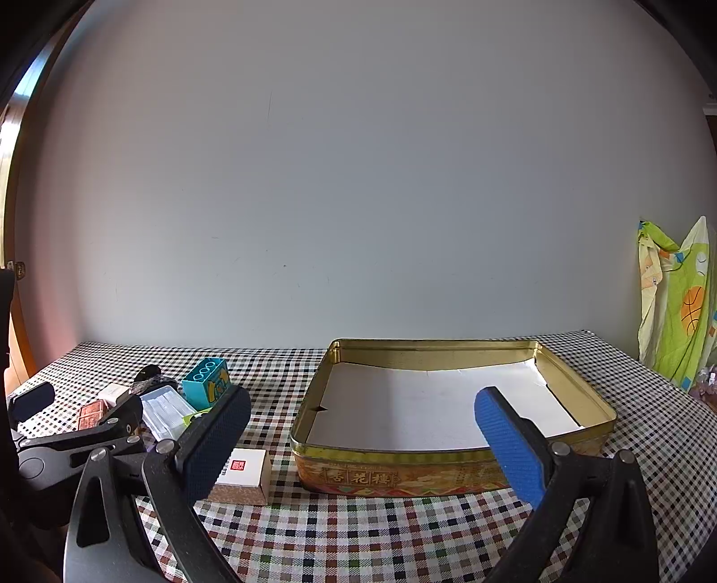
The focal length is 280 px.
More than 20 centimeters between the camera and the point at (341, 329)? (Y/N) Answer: Y.
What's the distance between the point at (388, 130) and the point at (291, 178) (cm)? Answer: 16.2 centimeters.
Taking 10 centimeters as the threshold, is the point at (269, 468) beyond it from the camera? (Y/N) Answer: Y.
